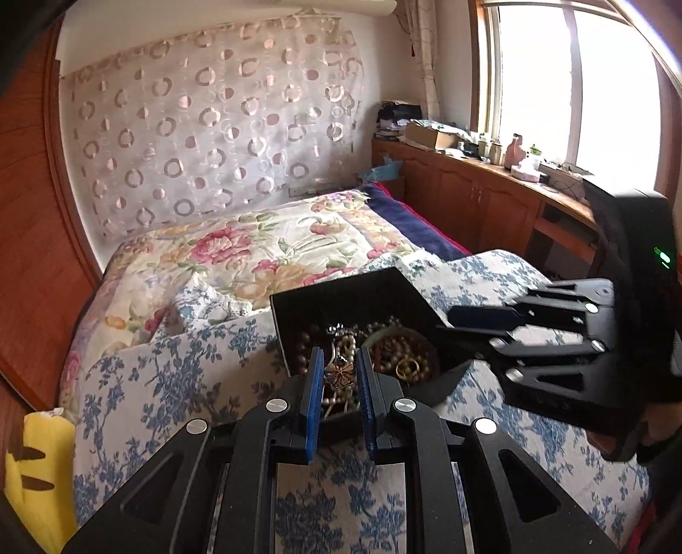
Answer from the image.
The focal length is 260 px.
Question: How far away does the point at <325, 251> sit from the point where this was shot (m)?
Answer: 0.938 m from the camera.

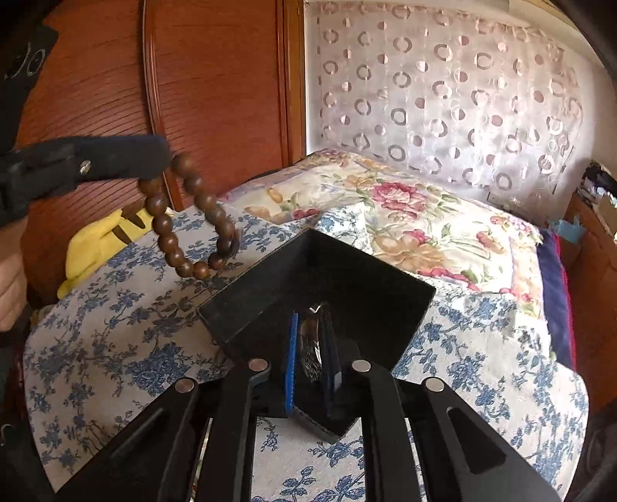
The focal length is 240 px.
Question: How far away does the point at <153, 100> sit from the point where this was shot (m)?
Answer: 0.551 m from the camera.

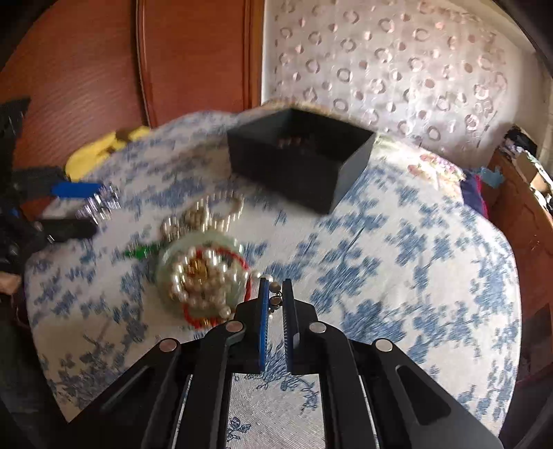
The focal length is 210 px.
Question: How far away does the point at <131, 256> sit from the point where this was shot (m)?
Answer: 0.162 m from the camera.

